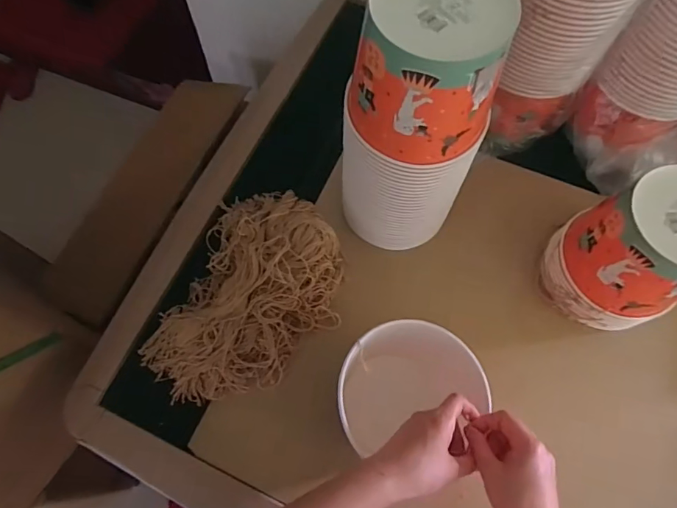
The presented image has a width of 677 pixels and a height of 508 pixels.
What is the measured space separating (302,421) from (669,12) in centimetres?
74.3

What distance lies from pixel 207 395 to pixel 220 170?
0.360 metres

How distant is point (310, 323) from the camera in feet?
2.117

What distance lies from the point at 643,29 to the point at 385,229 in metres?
0.392

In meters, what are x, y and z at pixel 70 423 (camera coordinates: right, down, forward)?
(-0.349, 0.221, 0.591)

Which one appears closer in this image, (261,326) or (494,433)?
(494,433)

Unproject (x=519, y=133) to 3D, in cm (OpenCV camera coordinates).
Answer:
(28.2, -18.7, 72.4)

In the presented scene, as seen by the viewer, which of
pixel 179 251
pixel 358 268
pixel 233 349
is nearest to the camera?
pixel 233 349

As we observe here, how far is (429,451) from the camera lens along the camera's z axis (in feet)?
1.378

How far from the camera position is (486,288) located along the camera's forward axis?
85.8cm

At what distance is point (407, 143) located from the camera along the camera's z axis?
469mm

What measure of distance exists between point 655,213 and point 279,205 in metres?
0.460

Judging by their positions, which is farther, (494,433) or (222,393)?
(222,393)

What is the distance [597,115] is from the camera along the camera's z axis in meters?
0.681

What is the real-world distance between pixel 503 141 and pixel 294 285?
1.335ft

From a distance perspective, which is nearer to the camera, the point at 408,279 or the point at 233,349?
the point at 233,349

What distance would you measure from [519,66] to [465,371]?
0.412 meters

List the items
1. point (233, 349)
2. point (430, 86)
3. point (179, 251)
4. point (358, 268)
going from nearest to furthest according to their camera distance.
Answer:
point (430, 86) < point (233, 349) < point (179, 251) < point (358, 268)

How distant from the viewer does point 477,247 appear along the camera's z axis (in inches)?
33.70

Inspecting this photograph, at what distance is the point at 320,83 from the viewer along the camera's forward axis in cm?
74.0

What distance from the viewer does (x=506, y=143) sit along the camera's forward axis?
0.738 meters

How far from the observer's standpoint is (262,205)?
70.2 cm

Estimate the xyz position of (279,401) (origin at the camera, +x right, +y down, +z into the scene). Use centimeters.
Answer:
(-9.5, 23.9, 74.3)
